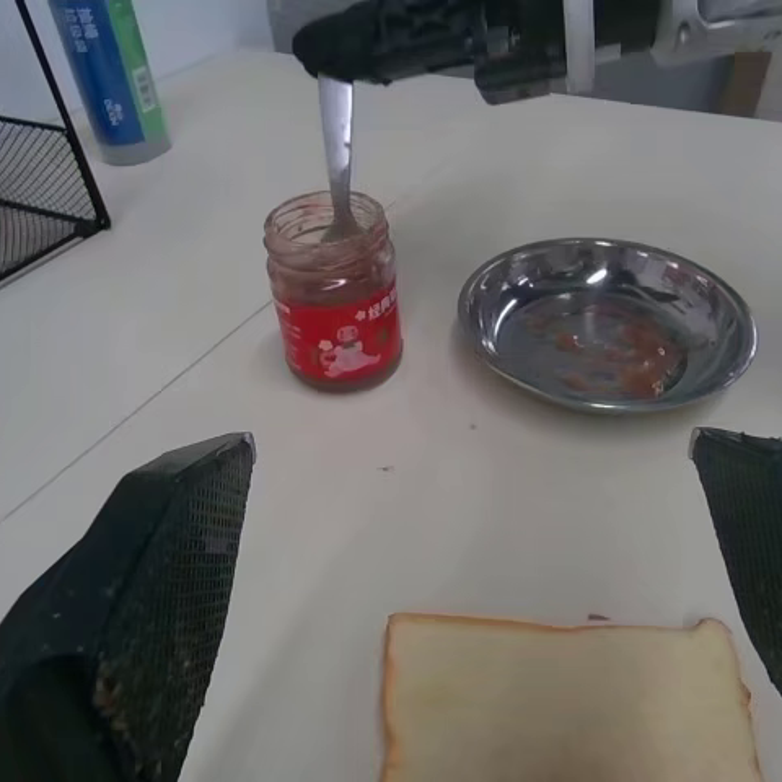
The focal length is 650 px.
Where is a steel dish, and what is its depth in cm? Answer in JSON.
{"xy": [608, 325], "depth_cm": 33.7}
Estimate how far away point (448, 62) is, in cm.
23.8
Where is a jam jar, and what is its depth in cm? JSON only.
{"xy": [331, 290], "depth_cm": 27.2}
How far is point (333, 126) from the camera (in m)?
0.257
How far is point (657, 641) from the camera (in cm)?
20.2
